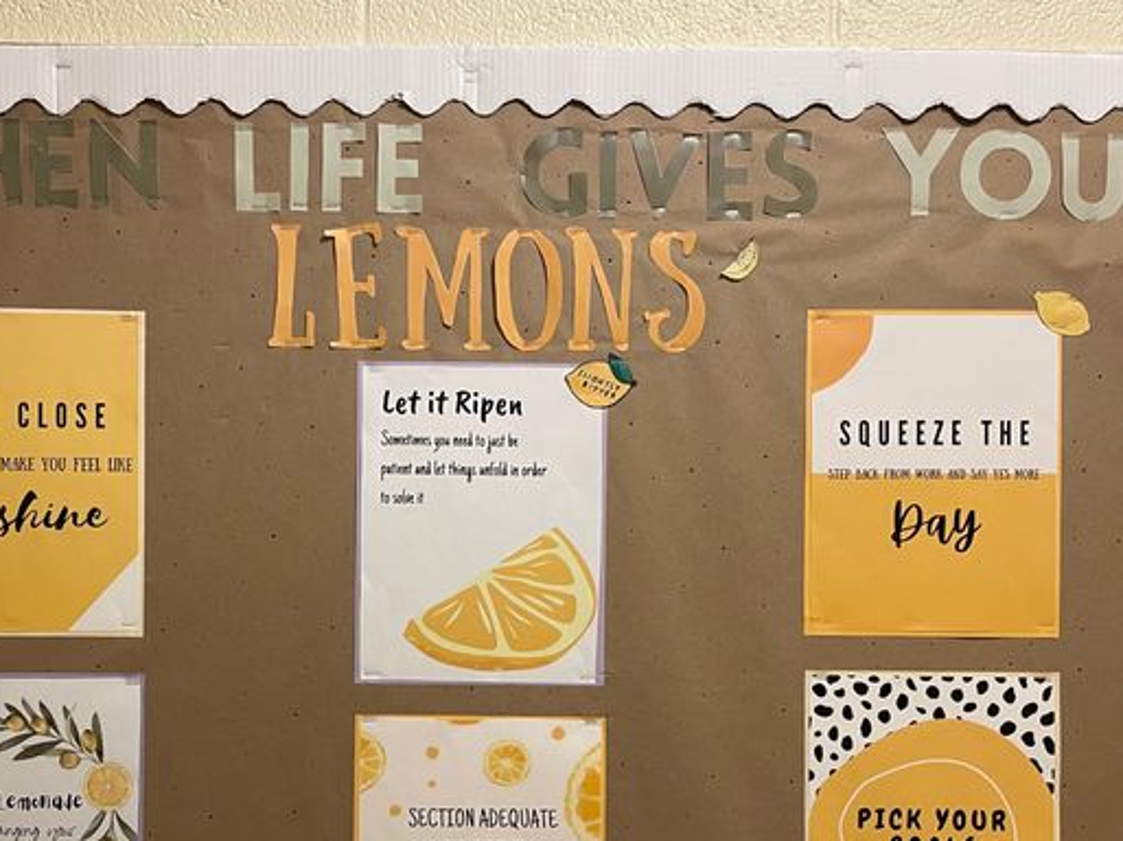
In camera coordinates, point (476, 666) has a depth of 145 cm.
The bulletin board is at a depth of 145 cm.
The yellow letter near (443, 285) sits 145 cm from the camera.
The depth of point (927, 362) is 145 cm.
